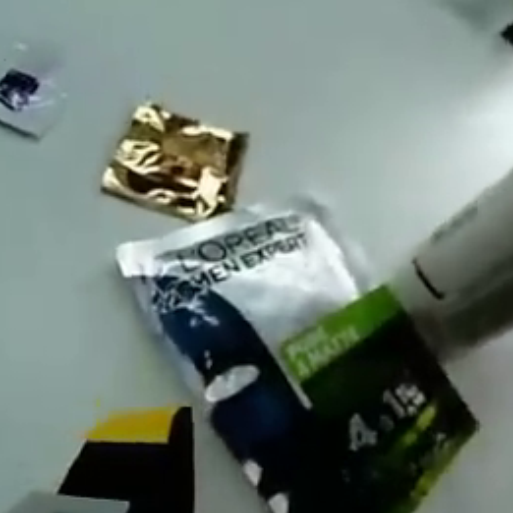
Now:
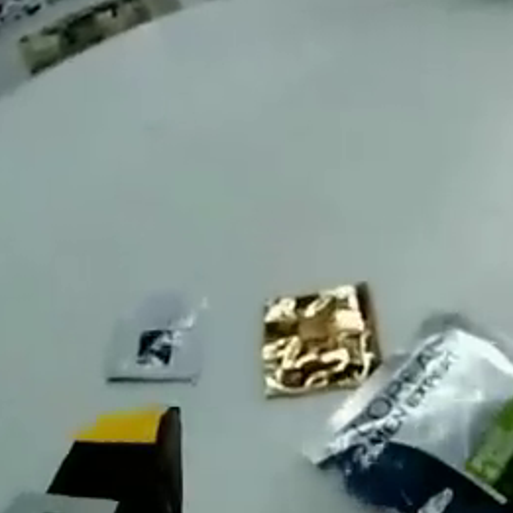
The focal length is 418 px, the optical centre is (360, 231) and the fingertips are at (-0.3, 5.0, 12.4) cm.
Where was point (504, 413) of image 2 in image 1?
[331, 316]
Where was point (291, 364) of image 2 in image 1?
[141, 169]
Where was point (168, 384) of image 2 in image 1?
[8, 130]
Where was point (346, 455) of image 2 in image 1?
[161, 281]
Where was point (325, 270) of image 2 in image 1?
[212, 107]
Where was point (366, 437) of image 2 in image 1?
[188, 273]
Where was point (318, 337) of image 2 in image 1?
[178, 158]
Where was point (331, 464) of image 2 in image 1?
[140, 283]
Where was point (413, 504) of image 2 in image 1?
[213, 367]
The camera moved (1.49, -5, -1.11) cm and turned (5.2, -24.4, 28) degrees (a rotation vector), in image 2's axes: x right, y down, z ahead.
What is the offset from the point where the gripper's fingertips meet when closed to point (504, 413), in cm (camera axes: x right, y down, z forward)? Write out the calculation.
Same point in image 1: (331, 316)
Lens distortion: too large to triangulate
Estimated depth ~ 17.8 cm
Right of the camera ~ 6.9 cm
Down from the camera ~ 8.8 cm
From the fingertips = (right, down, depth) - fingertips = (6.9, 8.8, 17.8) - (-0.3, 5.0, 12.4) = (7.2, 3.8, 5.4) cm
If I closed now, would that point be between the fingertips? no
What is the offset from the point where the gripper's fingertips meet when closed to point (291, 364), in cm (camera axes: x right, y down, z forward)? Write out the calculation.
Same point in image 1: (141, 169)
Lens distortion: significant, but it mostly cancels in the depth
With the camera's turn undone = (141, 169) rotated by (-5.2, 24.4, -28) degrees = (336, 268)
Shift in y = 268 - 364 = -96 px
Pixels from centre = 268 - 231 = 37 px
Depth = (focal length * move down - pixels from centre * move ahead) / shift = (418 * (-5) - 37 * (-1.11)) / (-96) = (-2090 - (-41.07)) / (-96) = -2048.93 / (-96) = 21.3 cm
Right of the camera ~ -3.7 cm
Down from the camera ~ 7.2 cm
From the fingertips = (right, down, depth) - fingertips = (-3.7, 7.2, 21.3) - (-0.3, 5.0, 12.4) = (-3.4, 2.2, 8.9) cm
If I closed now, would that point be between the fingertips? no
